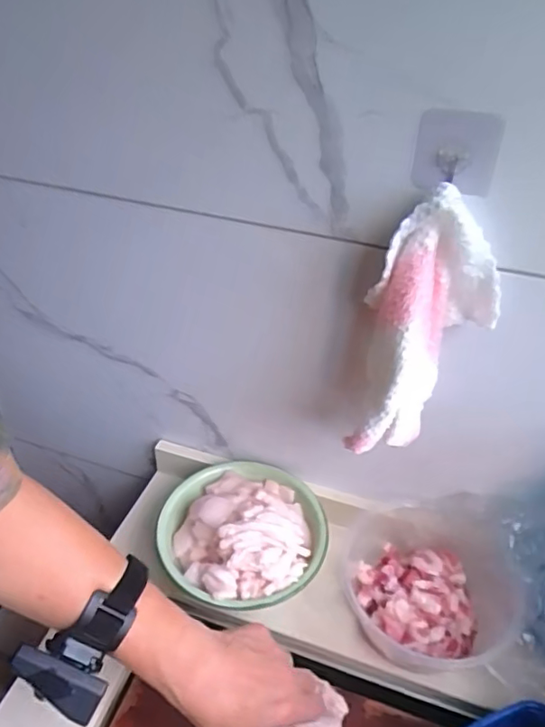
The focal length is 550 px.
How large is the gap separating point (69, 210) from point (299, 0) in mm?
296

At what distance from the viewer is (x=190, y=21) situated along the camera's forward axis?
1.391 ft

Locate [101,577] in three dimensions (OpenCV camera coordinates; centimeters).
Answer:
(-12.5, 15.6, 40.3)

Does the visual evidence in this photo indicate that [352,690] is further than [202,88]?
Yes

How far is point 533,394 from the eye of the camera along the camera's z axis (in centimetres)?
50.3

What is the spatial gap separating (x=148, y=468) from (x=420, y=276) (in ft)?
1.58

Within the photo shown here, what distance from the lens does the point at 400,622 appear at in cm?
53.0

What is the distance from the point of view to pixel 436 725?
1.668ft

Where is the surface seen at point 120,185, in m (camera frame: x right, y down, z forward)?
(-0.141, -0.166, 0.513)

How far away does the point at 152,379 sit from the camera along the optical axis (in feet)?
2.10

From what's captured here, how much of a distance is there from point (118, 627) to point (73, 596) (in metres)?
0.04

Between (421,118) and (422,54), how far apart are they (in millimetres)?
40

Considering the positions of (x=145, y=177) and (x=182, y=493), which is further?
(x=182, y=493)

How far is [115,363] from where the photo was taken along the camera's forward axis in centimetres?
65.0

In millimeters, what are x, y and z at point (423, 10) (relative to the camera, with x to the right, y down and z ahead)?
(85, -199, 311)

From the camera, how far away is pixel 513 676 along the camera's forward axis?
49.6 centimetres

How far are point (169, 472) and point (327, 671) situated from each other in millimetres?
296

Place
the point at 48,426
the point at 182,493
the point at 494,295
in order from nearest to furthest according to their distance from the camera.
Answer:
the point at 494,295 < the point at 182,493 < the point at 48,426

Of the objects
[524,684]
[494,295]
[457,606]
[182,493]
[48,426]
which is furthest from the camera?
[48,426]

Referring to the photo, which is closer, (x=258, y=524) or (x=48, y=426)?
(x=258, y=524)

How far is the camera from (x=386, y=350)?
0.46 meters

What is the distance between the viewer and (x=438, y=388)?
54.2cm

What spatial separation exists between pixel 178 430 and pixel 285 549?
0.21 m
